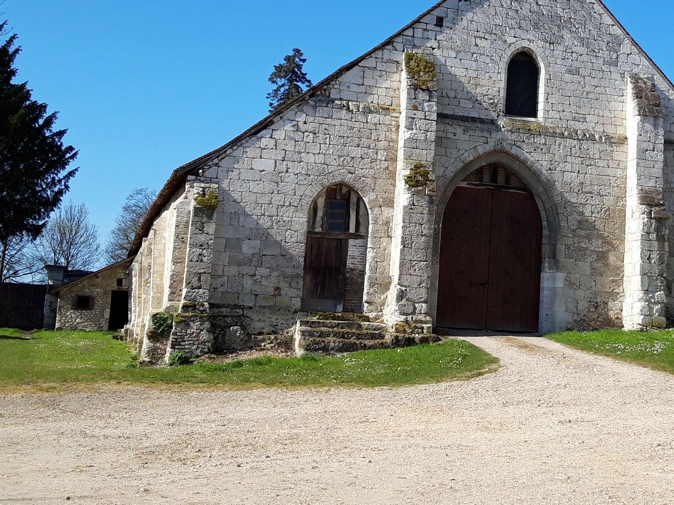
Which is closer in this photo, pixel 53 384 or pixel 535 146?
pixel 53 384

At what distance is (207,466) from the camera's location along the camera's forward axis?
9505 millimetres

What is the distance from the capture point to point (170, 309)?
19.1m

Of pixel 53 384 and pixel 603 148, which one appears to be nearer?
pixel 53 384

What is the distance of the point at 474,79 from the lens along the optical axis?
20572mm

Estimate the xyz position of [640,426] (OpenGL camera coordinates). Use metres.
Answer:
(3.24, -1.87, -10.78)

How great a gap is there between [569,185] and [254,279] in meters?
6.62

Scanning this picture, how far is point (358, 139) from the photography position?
19.9 m

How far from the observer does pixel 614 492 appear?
25.2 ft

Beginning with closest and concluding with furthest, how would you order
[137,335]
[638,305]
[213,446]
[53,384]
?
[213,446], [53,384], [638,305], [137,335]

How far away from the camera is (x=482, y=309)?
21098 mm

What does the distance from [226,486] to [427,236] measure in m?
11.1

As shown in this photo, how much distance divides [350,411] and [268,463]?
11.1ft

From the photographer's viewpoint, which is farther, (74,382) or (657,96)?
(657,96)

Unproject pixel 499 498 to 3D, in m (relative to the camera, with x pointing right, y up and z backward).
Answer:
(1.23, -1.84, -7.73)

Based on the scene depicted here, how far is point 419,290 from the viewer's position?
1903 centimetres

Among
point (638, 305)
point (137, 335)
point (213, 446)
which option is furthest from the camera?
point (137, 335)

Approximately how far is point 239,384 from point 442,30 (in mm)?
8614

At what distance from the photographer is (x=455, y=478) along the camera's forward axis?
335 inches

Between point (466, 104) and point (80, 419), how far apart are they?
34.9 ft

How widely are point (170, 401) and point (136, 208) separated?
158 ft

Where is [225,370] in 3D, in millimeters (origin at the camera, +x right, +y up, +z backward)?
(-1755, -1891, -17434)

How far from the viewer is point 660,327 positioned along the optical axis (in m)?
19.9
